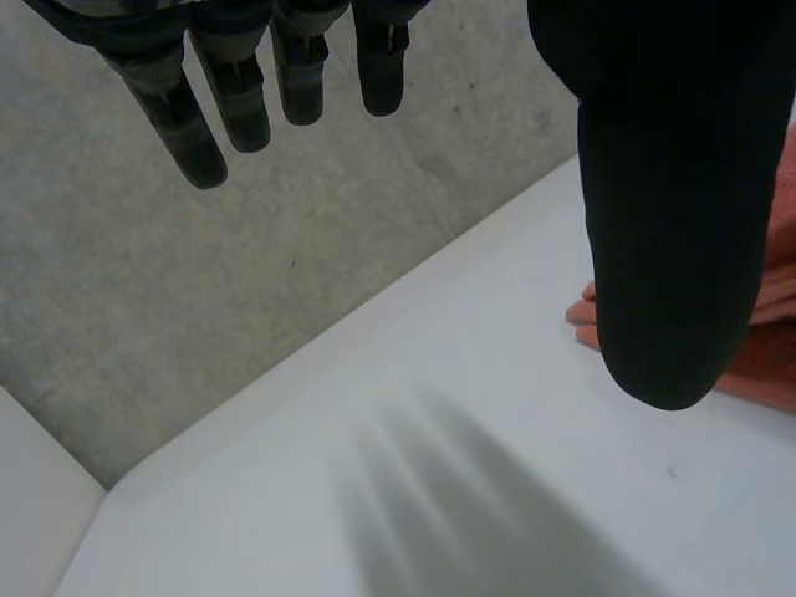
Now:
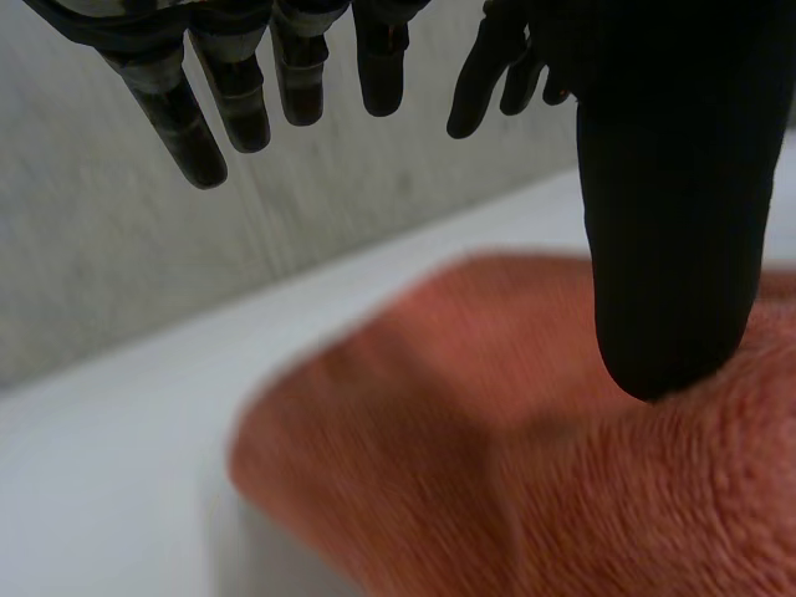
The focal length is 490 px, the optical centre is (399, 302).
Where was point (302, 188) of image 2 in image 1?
[453, 148]
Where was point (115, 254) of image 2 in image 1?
[316, 242]
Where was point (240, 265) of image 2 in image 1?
[414, 230]
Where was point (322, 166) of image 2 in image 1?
[466, 122]
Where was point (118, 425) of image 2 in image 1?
[384, 365]
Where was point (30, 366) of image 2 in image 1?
[274, 346]
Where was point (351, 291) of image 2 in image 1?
[528, 226]
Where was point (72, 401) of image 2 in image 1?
[326, 361]
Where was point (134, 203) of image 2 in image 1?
[322, 195]
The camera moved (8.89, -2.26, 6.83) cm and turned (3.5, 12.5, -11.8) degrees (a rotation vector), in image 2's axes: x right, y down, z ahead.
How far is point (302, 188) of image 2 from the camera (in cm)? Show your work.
In image 1: (453, 148)
Lens distortion: small
With the camera's turn undone = (453, 148) rotated by (-3.5, -12.5, 11.8) degrees = (373, 184)
Shift in x = 373 - 302 = 71 px
Pixels from centre = 373 - 399 = -26 px
Depth = (focal length * move right - pixels from centre * move ahead) / shift = (490 * 8.89 - (-26) * 6.83) / 71 = (4356.1 - (-177.58)) / 71 = 4533.68 / 71 = 63.9 cm
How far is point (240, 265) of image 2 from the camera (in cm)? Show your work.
In image 1: (414, 230)
Lens distortion: small
With the camera's turn undone = (414, 230) rotated by (-3.5, -12.5, 11.8) degrees = (319, 253)
Shift in x = 319 - 240 = 79 px
Pixels from centre = 319 - 399 = -80 px
Depth = (focal length * move right - pixels from centre * move ahead) / shift = (490 * 8.89 - (-80) * 6.83) / 79 = (4356.1 - (-546.4)) / 79 = 4902.5 / 79 = 62.1 cm
